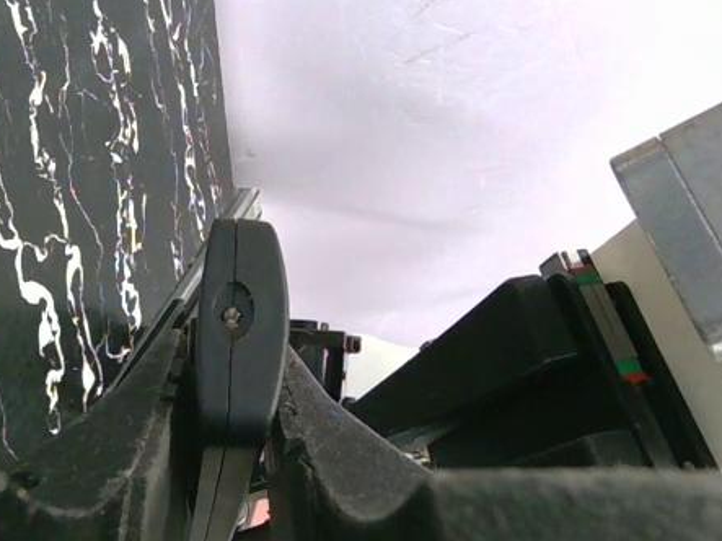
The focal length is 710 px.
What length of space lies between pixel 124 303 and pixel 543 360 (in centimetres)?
36.1

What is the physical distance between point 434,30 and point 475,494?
0.709m

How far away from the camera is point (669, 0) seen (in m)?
0.667

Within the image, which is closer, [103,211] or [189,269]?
[103,211]

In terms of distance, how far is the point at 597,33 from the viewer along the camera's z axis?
27.09 inches

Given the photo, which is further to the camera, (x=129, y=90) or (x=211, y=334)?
(x=129, y=90)

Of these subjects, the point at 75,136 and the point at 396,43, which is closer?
the point at 75,136

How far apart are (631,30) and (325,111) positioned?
11.57 inches

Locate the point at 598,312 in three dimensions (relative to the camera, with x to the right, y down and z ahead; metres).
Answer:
(0.055, 0.010, 0.179)

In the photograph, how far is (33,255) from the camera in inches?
13.76

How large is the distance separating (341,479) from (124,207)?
42.3 cm

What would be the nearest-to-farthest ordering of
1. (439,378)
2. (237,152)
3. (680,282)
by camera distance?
(680,282), (439,378), (237,152)

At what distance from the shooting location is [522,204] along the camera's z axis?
0.783 m

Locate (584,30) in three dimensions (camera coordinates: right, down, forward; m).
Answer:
(0.201, -0.221, 0.687)

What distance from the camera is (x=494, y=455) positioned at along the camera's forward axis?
0.655ft

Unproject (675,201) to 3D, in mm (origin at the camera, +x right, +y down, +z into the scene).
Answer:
(53, -12, 132)

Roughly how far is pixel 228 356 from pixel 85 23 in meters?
0.363

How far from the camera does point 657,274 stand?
175 mm

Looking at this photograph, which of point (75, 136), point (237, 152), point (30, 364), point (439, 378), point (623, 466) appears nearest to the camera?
point (623, 466)

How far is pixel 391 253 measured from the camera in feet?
2.731

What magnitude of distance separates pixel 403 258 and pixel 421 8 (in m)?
0.276

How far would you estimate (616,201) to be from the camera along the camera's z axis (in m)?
0.767

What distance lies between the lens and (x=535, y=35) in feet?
2.276
